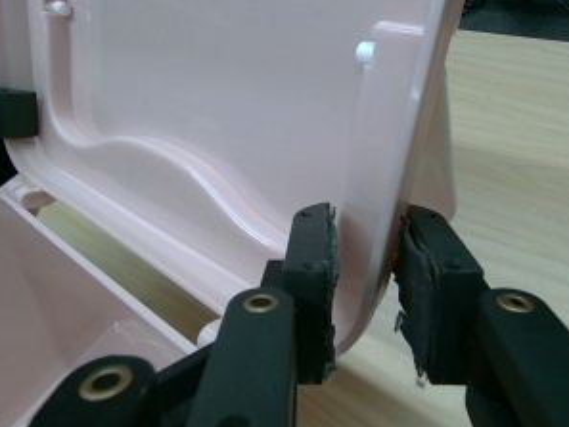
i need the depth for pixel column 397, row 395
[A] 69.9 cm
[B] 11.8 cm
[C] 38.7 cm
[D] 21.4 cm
D
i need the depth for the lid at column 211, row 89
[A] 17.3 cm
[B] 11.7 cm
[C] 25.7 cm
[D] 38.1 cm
A
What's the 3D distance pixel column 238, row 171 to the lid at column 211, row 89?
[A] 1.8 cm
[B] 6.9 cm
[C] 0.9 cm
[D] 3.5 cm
D
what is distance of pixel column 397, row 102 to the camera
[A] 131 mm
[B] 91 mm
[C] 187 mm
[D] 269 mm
B
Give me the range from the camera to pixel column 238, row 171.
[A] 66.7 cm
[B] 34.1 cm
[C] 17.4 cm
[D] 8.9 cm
C
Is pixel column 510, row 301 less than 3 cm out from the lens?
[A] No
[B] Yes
A
